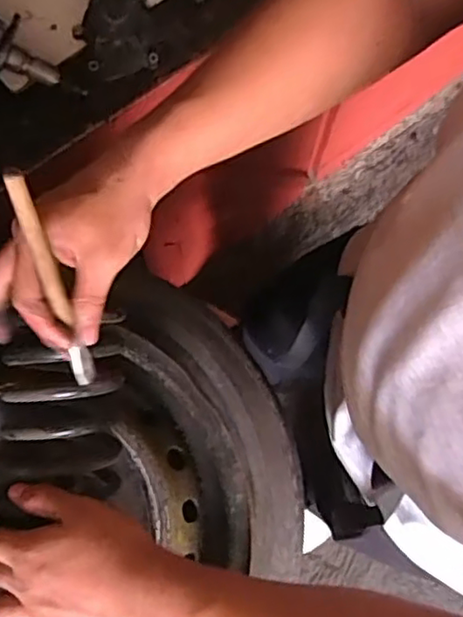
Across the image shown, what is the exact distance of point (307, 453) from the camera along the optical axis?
4.061 feet

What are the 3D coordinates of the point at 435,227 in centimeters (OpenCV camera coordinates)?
(10.1, -4.0, 33.0)

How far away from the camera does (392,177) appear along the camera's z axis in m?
1.527

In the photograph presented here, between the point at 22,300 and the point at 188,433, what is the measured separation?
0.242m

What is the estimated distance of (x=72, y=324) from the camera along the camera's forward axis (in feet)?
1.355

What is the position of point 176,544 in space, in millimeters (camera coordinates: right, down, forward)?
(-46, 195, 533)

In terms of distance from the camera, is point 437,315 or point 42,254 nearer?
point 437,315

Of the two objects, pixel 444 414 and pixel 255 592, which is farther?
pixel 255 592

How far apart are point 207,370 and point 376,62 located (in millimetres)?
372

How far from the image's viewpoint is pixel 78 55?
2.687 ft

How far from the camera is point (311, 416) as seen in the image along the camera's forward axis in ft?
4.113

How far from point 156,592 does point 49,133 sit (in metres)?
0.574

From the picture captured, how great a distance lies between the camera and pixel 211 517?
564 mm

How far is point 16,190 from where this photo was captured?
0.356m

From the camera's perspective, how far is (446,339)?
32.5 cm

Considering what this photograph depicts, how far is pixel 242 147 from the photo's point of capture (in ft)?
1.456

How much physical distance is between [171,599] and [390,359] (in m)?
0.191

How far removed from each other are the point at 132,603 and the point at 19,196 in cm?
25.0

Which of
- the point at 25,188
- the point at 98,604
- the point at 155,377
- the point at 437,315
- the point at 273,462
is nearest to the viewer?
the point at 437,315

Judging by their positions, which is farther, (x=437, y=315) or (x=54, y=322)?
(x=54, y=322)

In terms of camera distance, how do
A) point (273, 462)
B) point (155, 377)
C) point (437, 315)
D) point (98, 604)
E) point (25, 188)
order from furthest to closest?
1. point (273, 462)
2. point (155, 377)
3. point (98, 604)
4. point (25, 188)
5. point (437, 315)

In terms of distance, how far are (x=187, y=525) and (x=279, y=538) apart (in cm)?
16.9

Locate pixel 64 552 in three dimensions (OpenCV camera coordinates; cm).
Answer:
(-10.7, 15.7, 40.8)
